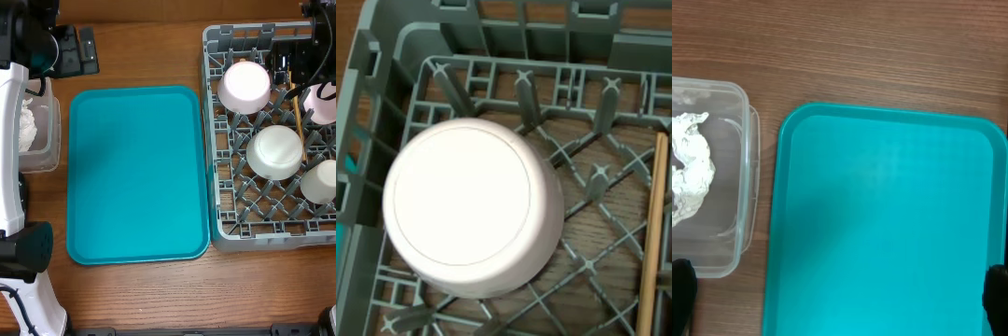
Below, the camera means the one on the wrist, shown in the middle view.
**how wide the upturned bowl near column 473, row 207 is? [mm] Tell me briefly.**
Probably around 111 mm.

